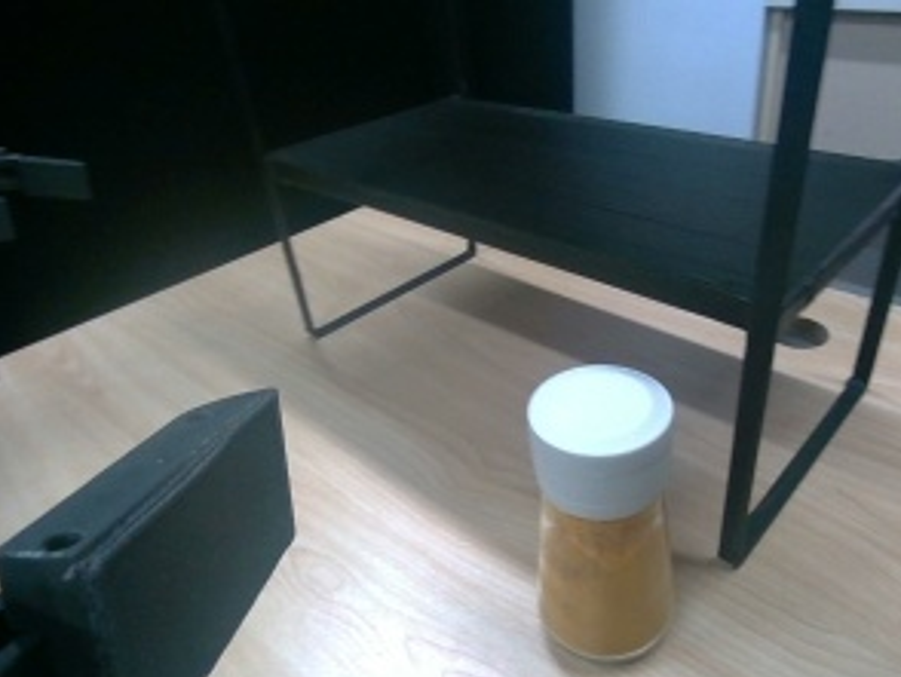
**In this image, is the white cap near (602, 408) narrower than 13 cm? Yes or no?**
Yes.

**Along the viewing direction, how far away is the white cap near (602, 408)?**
28.4 cm.

